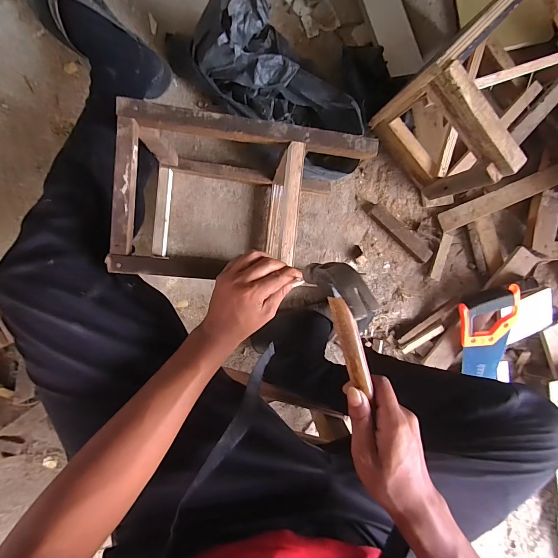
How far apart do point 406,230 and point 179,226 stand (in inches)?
19.04

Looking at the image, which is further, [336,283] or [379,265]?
[379,265]

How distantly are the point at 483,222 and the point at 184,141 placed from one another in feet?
2.236

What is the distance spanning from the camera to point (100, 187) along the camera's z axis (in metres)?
0.456

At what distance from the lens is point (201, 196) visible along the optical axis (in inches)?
26.17

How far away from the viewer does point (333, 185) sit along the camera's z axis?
0.706 meters

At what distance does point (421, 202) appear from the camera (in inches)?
28.90

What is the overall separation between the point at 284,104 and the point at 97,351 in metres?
0.534

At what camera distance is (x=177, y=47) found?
2.140 ft

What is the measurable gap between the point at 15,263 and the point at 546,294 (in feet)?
3.255

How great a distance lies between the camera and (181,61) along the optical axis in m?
0.658

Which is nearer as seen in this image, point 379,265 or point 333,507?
point 333,507

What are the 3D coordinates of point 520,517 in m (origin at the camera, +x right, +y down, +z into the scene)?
(0.629, 0.616, 0.833)

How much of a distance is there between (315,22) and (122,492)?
2.843 ft

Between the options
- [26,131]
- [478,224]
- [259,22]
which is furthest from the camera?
[478,224]

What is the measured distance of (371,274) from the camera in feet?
2.371

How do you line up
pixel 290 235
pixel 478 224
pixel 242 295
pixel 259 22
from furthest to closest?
pixel 478 224 → pixel 259 22 → pixel 290 235 → pixel 242 295

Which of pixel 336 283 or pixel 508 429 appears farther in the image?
pixel 508 429

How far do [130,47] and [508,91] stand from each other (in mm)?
797

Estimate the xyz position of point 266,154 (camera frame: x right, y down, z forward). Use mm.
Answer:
(-22, -243, 632)

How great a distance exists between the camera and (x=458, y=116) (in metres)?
0.512

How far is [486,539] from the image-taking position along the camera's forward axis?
81.2 centimetres

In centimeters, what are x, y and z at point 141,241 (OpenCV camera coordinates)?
(-26.5, -7.4, 64.6)
